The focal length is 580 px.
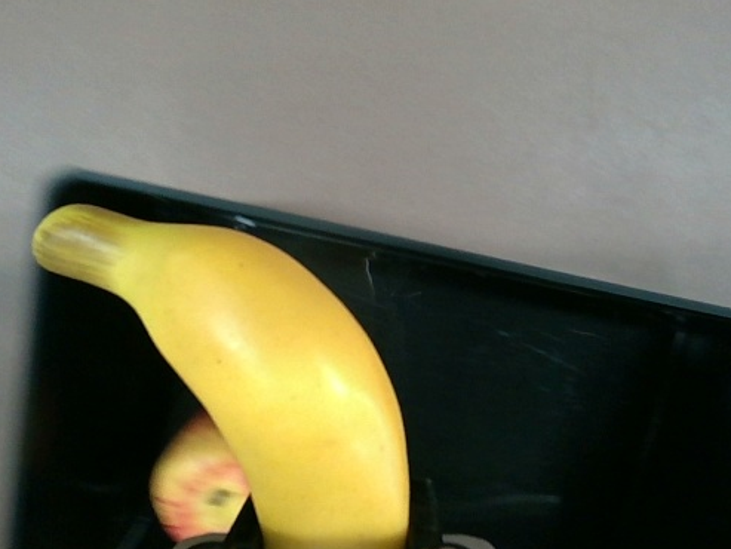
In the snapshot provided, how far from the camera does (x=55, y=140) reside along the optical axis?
1.030 feet

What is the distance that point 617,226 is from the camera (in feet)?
1.037

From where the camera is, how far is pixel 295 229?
0.253 metres

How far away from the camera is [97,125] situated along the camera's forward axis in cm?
31.3

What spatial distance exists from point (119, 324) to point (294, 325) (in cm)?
19.4

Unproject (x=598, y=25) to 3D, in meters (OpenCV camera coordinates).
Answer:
(0.122, -0.130, 0.305)

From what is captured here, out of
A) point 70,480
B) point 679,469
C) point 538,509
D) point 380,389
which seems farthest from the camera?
point 538,509

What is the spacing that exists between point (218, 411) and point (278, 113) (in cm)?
21.9

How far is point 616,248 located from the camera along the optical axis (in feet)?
1.041

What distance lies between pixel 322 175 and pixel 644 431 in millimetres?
236

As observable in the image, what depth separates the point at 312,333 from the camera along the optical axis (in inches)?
4.89

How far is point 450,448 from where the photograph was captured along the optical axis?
32.8cm

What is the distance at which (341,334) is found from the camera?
128 mm

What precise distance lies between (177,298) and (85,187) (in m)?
0.114

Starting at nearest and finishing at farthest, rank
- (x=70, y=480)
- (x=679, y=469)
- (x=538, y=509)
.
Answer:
1. (x=70, y=480)
2. (x=679, y=469)
3. (x=538, y=509)

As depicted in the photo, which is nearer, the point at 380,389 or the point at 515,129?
the point at 380,389

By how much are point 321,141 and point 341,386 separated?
21.4 centimetres

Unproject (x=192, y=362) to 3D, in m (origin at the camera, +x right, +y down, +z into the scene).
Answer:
(-0.038, 0.019, 0.125)

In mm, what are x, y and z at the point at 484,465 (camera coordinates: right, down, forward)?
(70, 112, 328)

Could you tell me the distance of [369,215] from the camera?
316 mm

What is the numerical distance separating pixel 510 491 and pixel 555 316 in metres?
0.107

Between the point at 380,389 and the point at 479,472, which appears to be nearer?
the point at 380,389

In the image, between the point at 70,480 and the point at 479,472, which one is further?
the point at 479,472
